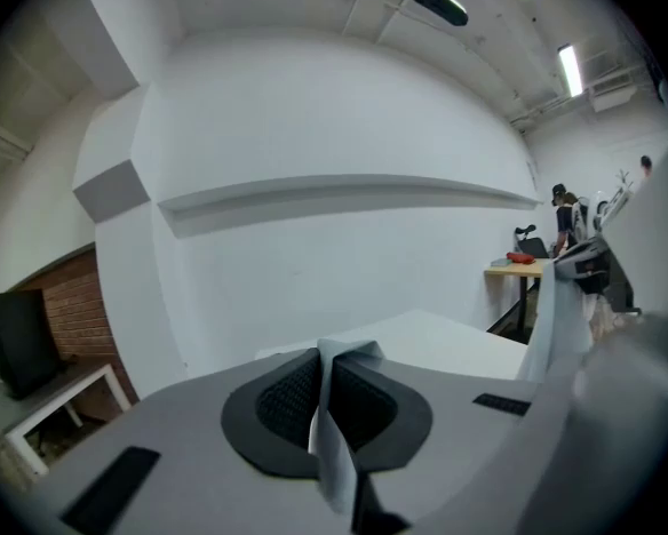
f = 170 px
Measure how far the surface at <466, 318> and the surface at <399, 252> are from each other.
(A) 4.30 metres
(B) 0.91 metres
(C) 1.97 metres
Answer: B
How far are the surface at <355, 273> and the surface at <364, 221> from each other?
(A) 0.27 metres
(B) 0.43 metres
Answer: A
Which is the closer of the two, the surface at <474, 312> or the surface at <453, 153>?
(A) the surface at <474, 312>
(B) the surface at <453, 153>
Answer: B
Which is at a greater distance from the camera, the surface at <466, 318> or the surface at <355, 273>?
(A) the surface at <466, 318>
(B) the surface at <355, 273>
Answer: A
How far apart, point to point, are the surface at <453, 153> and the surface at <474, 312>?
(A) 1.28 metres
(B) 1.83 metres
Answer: A
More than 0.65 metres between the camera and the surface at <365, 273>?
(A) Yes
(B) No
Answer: A
